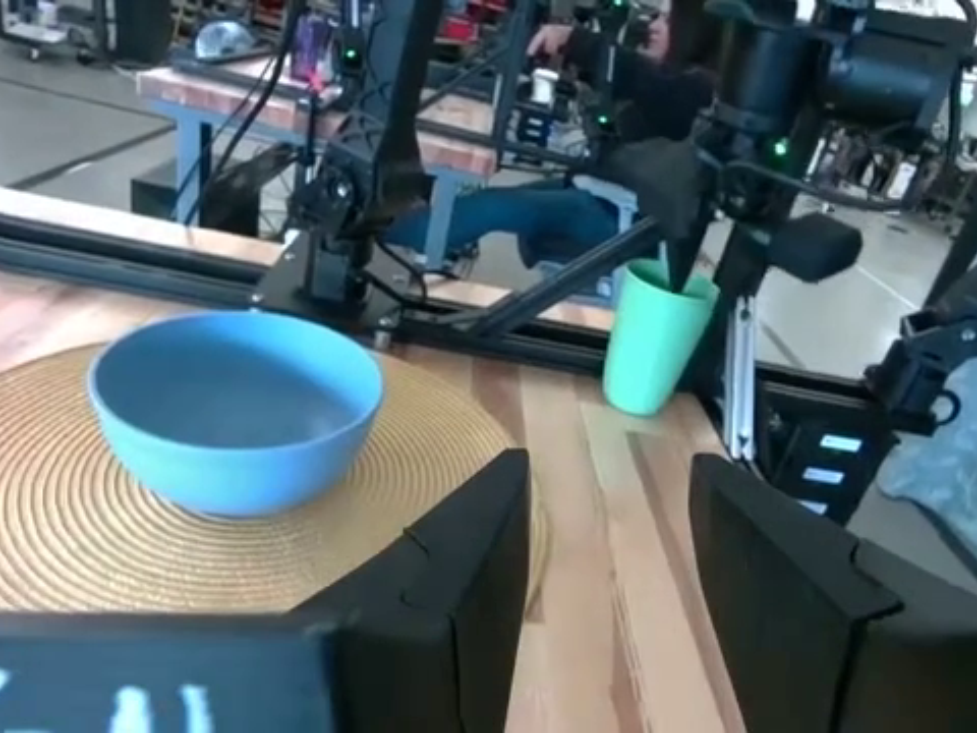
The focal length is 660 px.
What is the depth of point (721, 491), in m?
0.091
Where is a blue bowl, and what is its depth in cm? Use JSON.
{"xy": [235, 393], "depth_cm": 41.9}
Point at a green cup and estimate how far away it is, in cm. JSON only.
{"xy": [664, 316], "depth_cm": 55.3}
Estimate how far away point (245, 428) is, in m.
0.417
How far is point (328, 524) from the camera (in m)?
0.386
